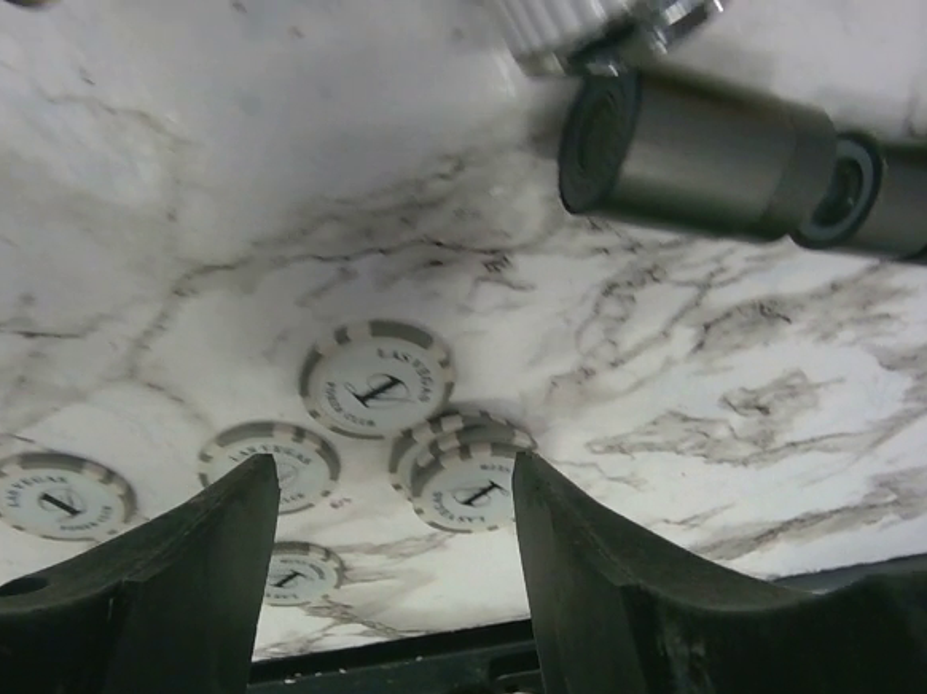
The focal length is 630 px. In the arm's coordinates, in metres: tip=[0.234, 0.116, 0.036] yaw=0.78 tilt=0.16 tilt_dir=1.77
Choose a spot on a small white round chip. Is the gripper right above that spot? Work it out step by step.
Small white round chip: at (376, 378)
Spot straight below the gripper: (389, 394)
Error right in the image ≈ -0.004 m
Error up in the image ≈ 0.006 m
Image right, in the arm's axes = (cos(yaw), sin(yaw)) = (cos(0.78), sin(0.78)) = (0.711, 0.703)
Image up, in the arm's axes = (-sin(yaw), cos(yaw)) = (-0.703, 0.711)
Move = error right · image right + error up · image up = -0.004 · (0.711, 0.703) + 0.006 · (-0.703, 0.711) = (-0.007, 0.001) m
Target = tip + move = (0.234, 0.116) + (-0.007, 0.001) = (0.227, 0.117) m
Length of the move = √((-0.007)² + 0.001²) = 0.007 m
Lined up (within 0.02 m)? 0.007 < 0.02, so yes
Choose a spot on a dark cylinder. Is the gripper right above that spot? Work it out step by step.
Dark cylinder: at (660, 150)
Spot straight below the gripper: (389, 394)
Error right in the image ≈ 0.044 m
Error up in the image ≈ 0.076 m
Image right, in the arm's axes = (cos(yaw), sin(yaw)) = (cos(0.78), sin(0.78)) = (0.711, 0.703)
Image up, in the arm's axes = (-sin(yaw), cos(yaw)) = (-0.703, 0.711)
Move = error right · image right + error up · image up = 0.044 · (0.711, 0.703) + 0.076 · (-0.703, 0.711) = (-0.022, 0.085) m
Target = tip + move = (0.234, 0.116) + (-0.022, 0.085) = (0.212, 0.201) m
Length of the move = √((-0.022)² + 0.085²) = 0.088 m
Lined up (within 0.02 m)? 0.088 ≥ 0.02, so no
